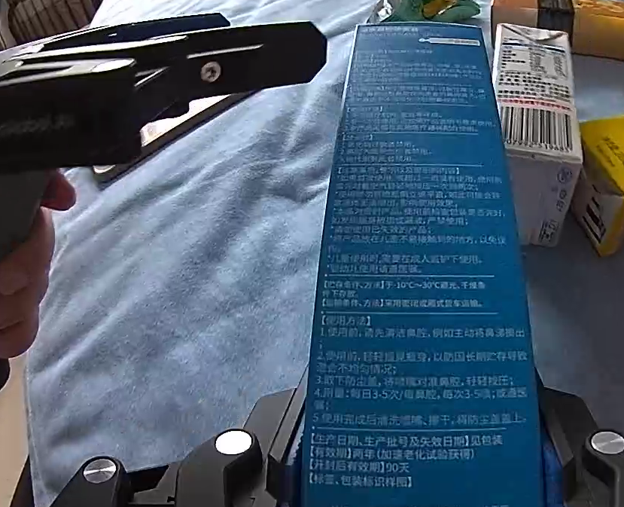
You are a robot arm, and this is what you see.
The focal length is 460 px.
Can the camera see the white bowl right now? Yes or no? no
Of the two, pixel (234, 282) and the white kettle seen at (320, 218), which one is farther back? no white kettle in this image
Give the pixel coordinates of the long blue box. (426, 262)
